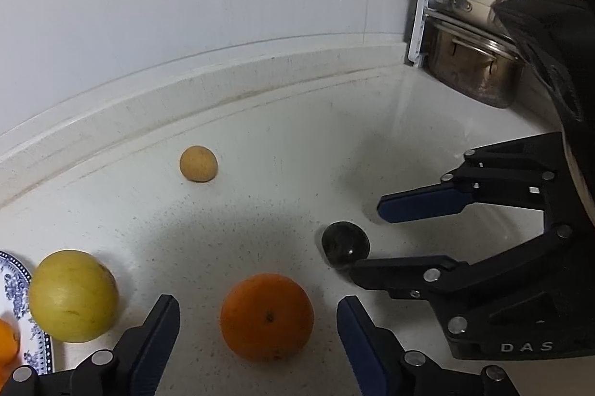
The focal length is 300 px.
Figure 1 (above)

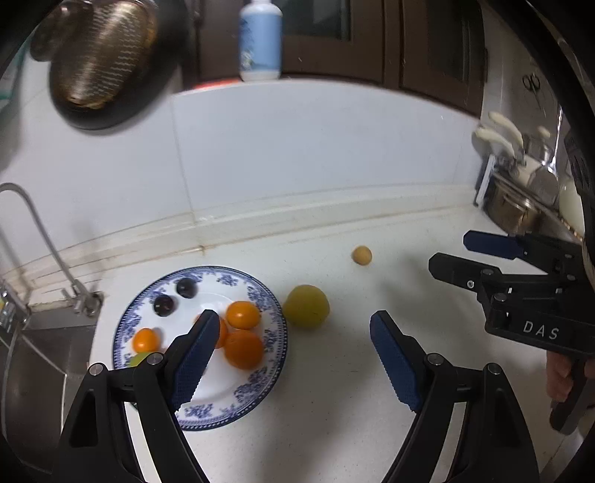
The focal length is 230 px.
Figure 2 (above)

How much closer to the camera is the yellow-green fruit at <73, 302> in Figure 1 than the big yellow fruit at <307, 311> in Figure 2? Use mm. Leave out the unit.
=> 111
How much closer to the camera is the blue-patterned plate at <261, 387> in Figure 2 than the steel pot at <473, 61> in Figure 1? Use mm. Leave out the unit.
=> 145
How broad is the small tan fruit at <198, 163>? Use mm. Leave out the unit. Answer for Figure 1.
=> 29
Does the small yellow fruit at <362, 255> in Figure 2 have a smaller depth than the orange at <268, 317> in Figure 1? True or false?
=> False.
